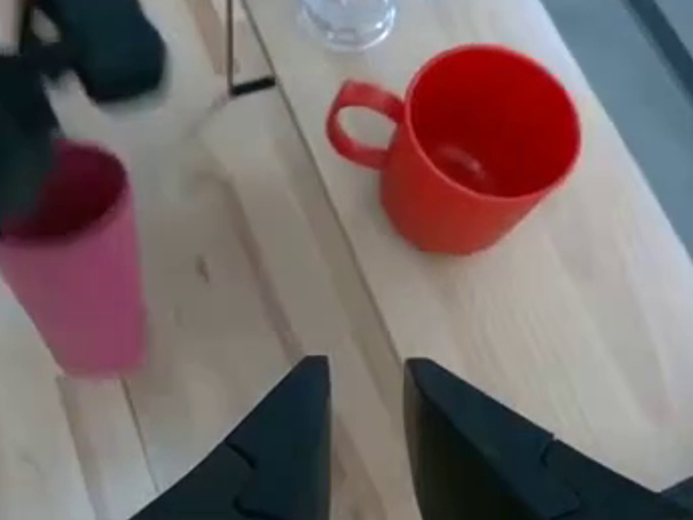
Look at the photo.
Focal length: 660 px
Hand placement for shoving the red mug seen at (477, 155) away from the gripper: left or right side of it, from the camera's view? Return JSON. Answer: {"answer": "left"}
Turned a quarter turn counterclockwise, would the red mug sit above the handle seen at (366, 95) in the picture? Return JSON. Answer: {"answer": "yes"}
